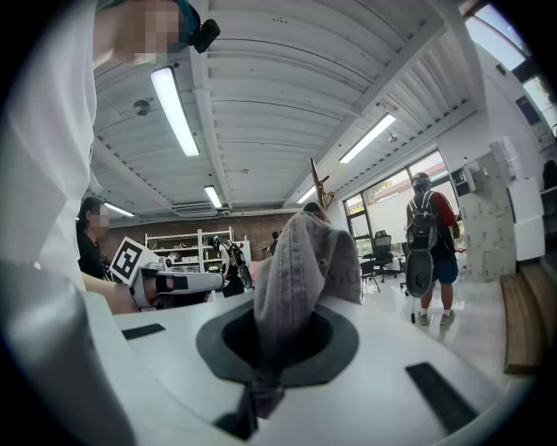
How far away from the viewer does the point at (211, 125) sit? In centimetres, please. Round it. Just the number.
140
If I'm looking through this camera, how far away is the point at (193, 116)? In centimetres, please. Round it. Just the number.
130
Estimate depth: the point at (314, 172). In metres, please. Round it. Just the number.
0.87
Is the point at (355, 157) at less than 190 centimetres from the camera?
No.
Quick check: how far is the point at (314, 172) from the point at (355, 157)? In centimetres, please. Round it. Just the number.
268
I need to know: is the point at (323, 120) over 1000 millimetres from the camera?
Yes.
